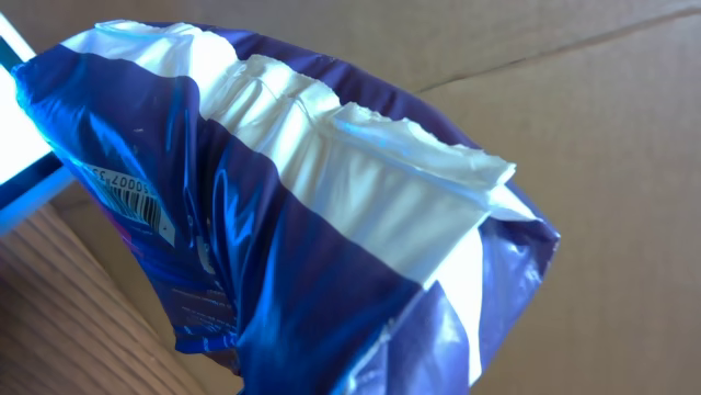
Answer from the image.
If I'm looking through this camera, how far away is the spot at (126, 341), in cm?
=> Around 23.3 centimeters.
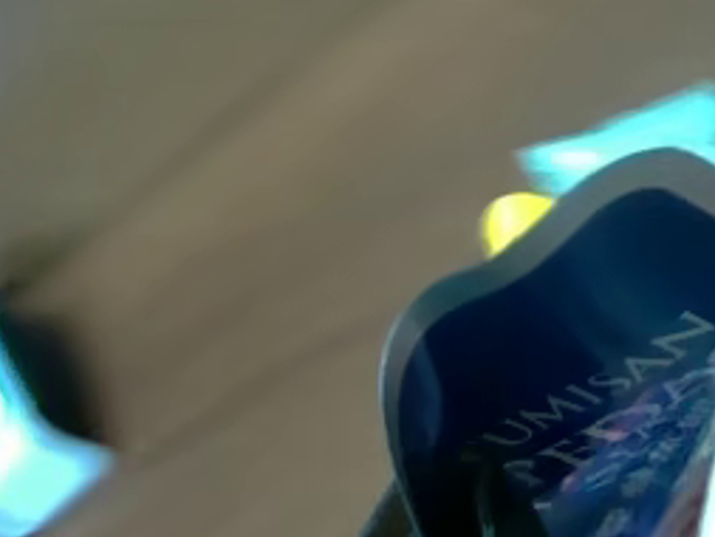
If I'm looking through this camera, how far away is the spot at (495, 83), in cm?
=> Around 43.8 centimeters.
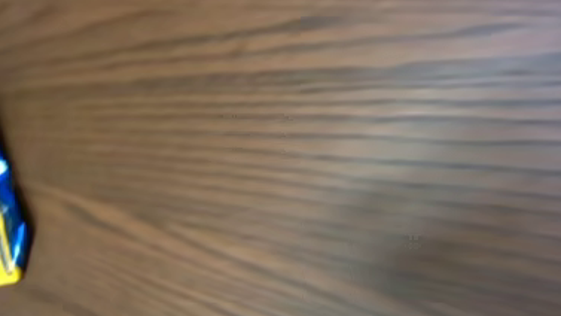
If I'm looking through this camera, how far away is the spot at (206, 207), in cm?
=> Around 26.3 centimeters.
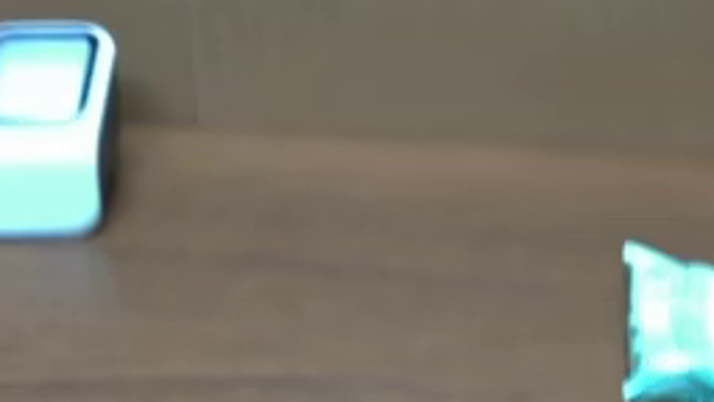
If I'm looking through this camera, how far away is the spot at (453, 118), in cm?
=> Around 64.6 centimeters.
